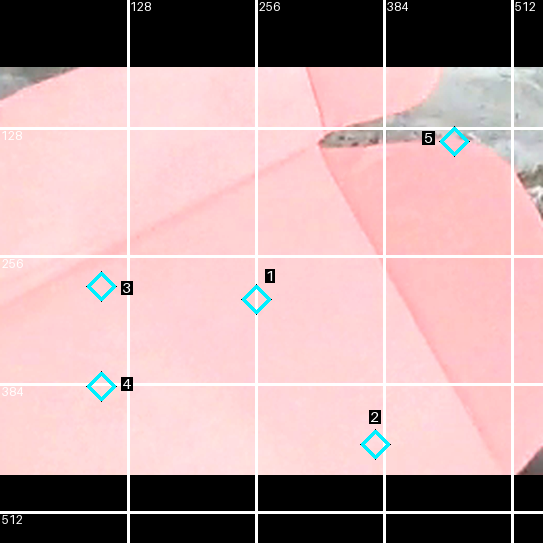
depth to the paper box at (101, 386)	0.18 meters
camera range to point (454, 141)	0.24 meters
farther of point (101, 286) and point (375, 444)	point (375, 444)
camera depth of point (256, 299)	0.20 meters
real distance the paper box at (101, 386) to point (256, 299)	0.05 meters
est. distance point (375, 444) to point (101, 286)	0.08 meters
